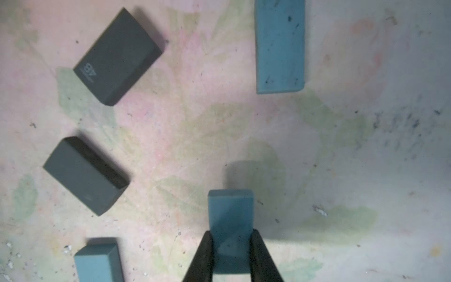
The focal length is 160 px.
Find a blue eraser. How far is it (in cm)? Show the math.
Pixel: (279, 15)
Endpoints: (255, 46), (304, 46)
Apparent size = 304 - 255 = 49 px
Physical size ≈ 2.5 cm
Depth = focal length * physical size / apparent size = 160 * 2.5 / 49 = 8.2 cm
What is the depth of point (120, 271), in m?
0.115
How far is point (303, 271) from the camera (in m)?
0.111
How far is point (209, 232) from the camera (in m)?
0.088
